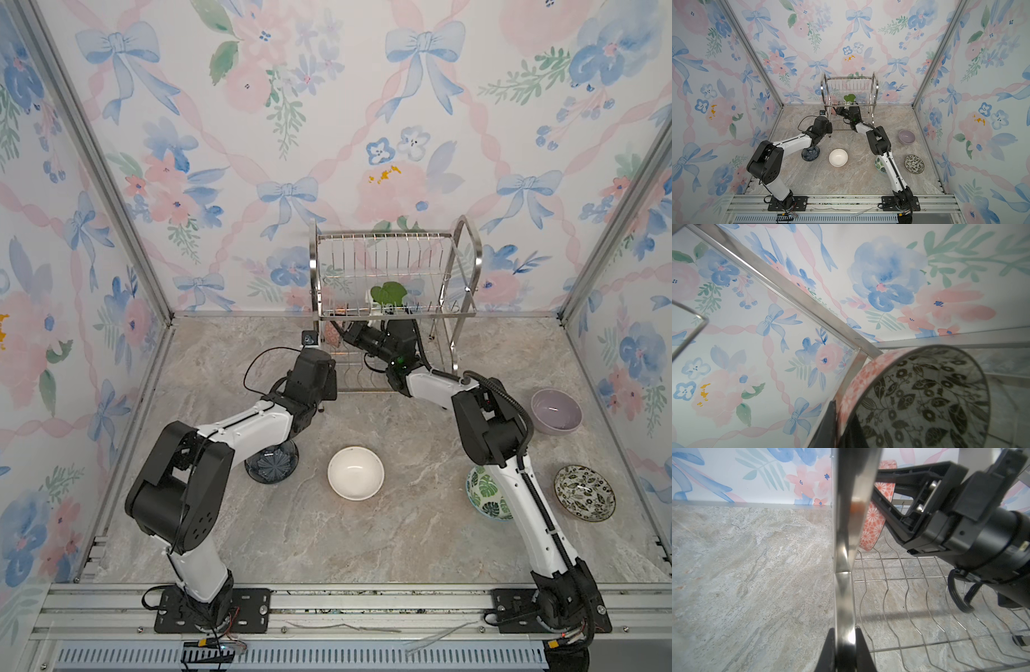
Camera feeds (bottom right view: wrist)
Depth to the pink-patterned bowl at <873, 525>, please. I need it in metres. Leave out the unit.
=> 0.146
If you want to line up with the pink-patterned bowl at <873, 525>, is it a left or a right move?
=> right
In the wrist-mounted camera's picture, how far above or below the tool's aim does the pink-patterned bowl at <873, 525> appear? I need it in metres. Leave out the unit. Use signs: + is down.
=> -0.058
